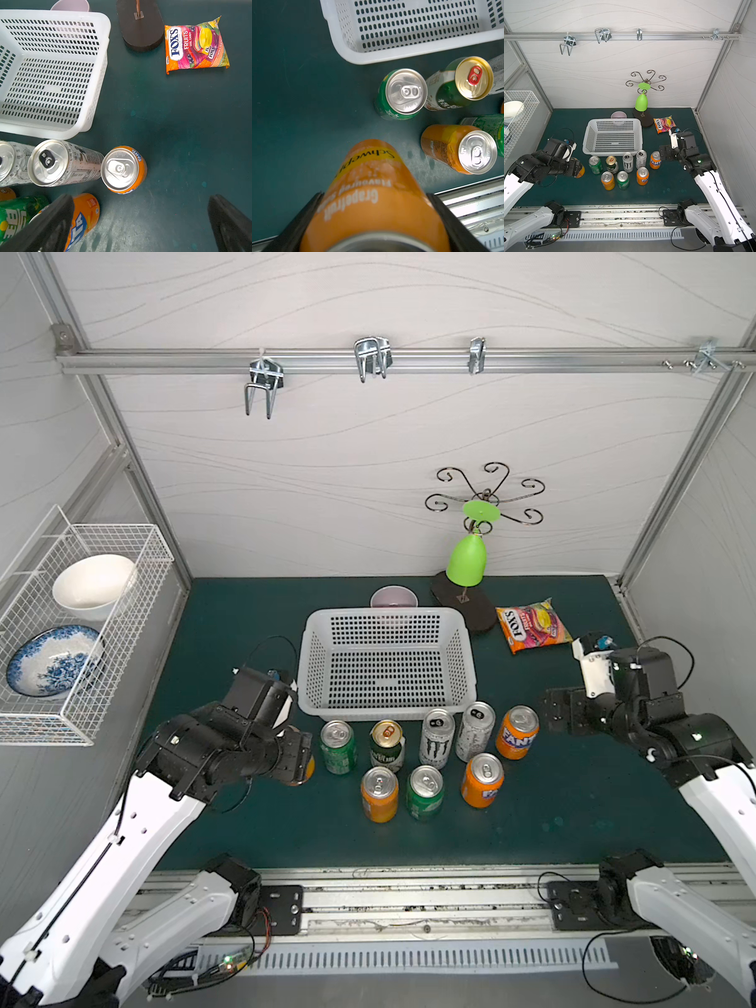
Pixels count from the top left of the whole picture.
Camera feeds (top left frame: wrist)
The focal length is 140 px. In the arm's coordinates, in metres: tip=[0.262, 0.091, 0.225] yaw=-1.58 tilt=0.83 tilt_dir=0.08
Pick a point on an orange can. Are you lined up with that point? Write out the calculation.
Orange can: at (122, 169)
Where the gripper would land if it went straight down: (147, 188)
Offset right in the image ≈ -0.033 m
Offset up in the image ≈ 0.028 m
Image right, in the arm's axes = (cos(yaw), sin(yaw)) = (cos(-1.58), sin(-1.58)) = (-0.009, -1.000)
Image up, in the arm's axes = (-sin(yaw), cos(yaw)) = (1.000, -0.009)
Move = offset right × image right + offset up × image up = -0.033 × (-0.009, -1.000) + 0.028 × (1.000, -0.009) = (0.028, 0.033) m
Goal = tip + move = (0.262, 0.091) + (0.028, 0.033) = (0.290, 0.124) m
Distance to move = √(0.028² + 0.033²) = 0.043 m
Lined up (within 0.02 m)? 0.043 ≥ 0.02, so no
